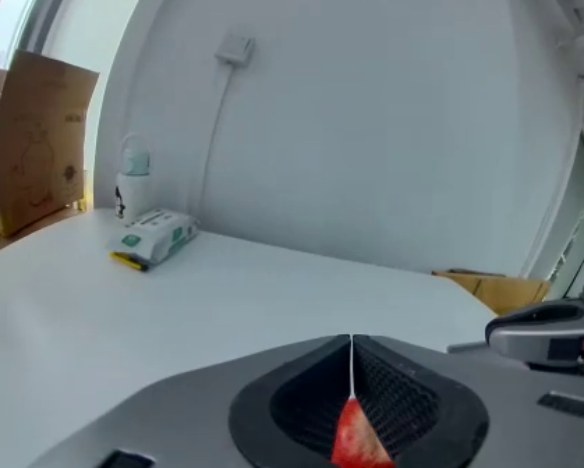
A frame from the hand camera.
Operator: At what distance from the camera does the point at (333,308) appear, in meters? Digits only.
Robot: 0.383
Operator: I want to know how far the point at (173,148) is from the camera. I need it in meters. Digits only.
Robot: 0.587
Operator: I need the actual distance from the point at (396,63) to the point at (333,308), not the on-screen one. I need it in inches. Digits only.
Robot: 29.2
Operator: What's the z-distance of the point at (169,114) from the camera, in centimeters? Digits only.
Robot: 55.2
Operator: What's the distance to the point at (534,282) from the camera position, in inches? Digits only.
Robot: 35.6
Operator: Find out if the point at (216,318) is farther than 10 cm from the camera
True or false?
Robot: true
